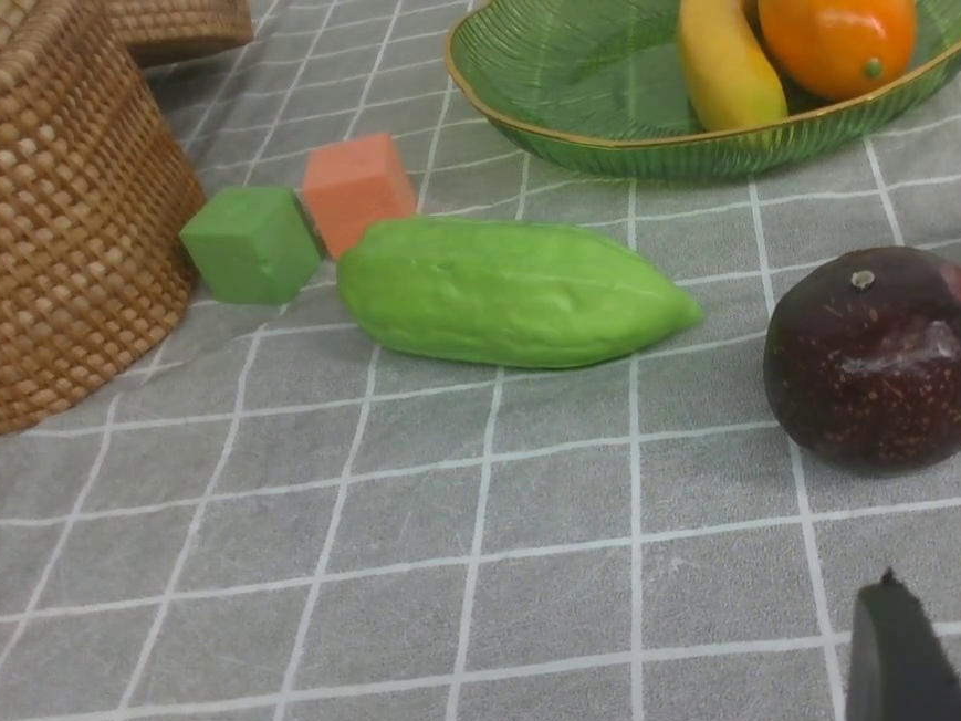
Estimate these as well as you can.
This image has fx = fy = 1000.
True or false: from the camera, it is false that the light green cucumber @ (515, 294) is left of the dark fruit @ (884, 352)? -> False
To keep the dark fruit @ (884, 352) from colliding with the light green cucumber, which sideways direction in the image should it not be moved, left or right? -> Left
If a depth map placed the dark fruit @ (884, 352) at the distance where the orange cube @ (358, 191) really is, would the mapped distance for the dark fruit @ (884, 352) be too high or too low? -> Too high
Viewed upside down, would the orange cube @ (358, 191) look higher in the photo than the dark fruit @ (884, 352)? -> No
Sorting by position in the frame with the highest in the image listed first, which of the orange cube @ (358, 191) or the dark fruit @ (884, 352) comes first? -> The orange cube
